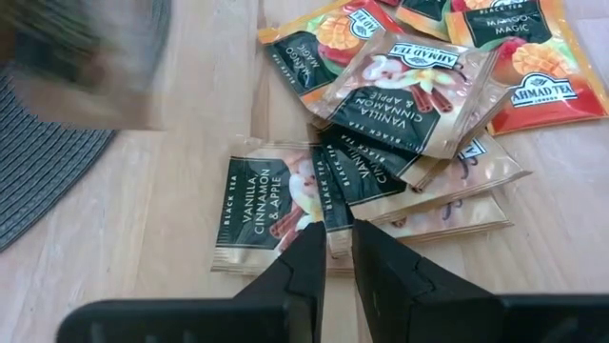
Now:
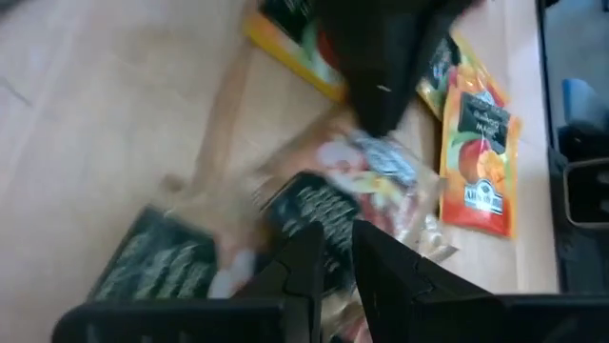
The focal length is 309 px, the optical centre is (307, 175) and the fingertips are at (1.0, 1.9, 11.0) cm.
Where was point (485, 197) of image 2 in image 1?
[542, 90]
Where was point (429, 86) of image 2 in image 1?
[428, 20]
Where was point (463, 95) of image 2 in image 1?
[466, 14]
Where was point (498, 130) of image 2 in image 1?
[528, 21]
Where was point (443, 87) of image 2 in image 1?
[443, 16]
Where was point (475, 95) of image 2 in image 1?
[482, 7]
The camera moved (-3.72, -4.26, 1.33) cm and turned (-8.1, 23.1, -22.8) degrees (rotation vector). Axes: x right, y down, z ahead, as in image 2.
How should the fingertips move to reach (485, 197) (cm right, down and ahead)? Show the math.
Match in image 1: (542, 90)
Lens distortion: small
Without the rotation = (542, 90) rotated by (8.1, -23.1, 22.8) degrees = (409, 124)
Shift in x = 409 - 485 = -76 px
Pixels from centre = 409 - 307 = 102 px
Depth = (focal length × move right - pixels from centre × move ahead) / shift = (309 × (-3.72) - 102 × 1.33) / (-76) = (-1149.48 - 135.66) / (-76) = -1285.14 / (-76) = 16.9 cm
Right of the camera = (x - centre x) × depth / focal length = (485 - 307) × 16.9 / 309 = 9.7 cm
Down from the camera = (y - centre y) × depth / focal length = (197 - 175) × 16.9 / 309 = 1.2 cm
From the fingertips = (right, down, depth) - fingertips = (9.7, 1.2, 16.9) - (1.0, 1.9, 11.0) = (8.7, -0.7, 5.9) cm
Between the fingers? no
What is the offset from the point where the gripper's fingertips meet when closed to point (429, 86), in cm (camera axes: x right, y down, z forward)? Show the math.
Match in image 1: (428, 20)
Lens distortion: small
Without the rotation = (428, 20) rotated by (8.1, -23.1, 22.8) degrees = (360, 17)
Shift in x = 360 - 429 = -69 px
Pixels from centre = 360 - 307 = 53 px
Depth = (focal length × move right - pixels from centre × move ahead) / shift = (309 × (-3.72) - 53 × 1.33) / (-69) = (-1149.48 - 70.49) / (-69) = -1219.97 / (-69) = 17.7 cm
Right of the camera = (x - centre x) × depth / focal length = (429 - 307) × 17.7 / 309 = 7.0 cm
Down from the camera = (y - centre y) × depth / focal length = (86 - 175) × 17.7 / 309 = -5.1 cm
From the fingertips = (right, down, depth) - fingertips = (7.0, -5.1, 17.7) - (1.0, 1.9, 11.0) = (6.0, -7.0, 6.7) cm
Between the fingers? no
